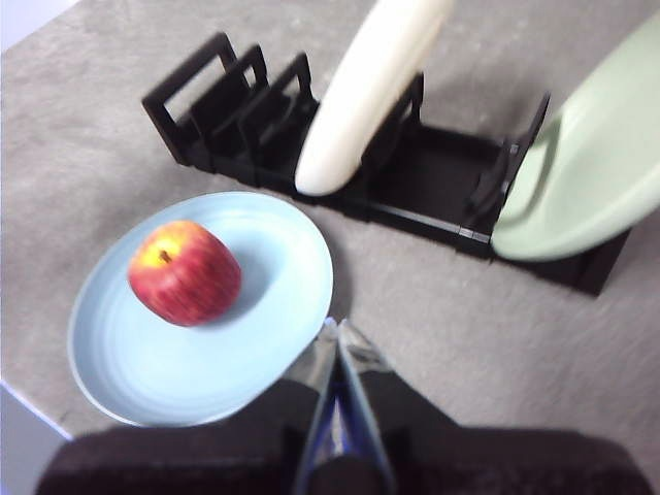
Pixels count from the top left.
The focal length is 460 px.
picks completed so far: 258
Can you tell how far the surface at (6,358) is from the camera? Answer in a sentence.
Along the camera's viewing axis, the surface at (6,358) is 367mm out.
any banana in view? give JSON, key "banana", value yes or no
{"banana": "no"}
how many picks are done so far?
258 picks
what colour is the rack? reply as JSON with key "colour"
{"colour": "black"}
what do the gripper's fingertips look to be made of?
Shiny metal, by the look of it
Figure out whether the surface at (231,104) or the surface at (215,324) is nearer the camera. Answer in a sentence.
The nearer to the camera, of the surface at (215,324) and the surface at (231,104), is the surface at (215,324).
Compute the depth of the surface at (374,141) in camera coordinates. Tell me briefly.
From the lens, the surface at (374,141) is about 340mm away.
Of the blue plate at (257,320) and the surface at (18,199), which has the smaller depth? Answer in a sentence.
The nearer to the camera, of the blue plate at (257,320) and the surface at (18,199), is the blue plate at (257,320).
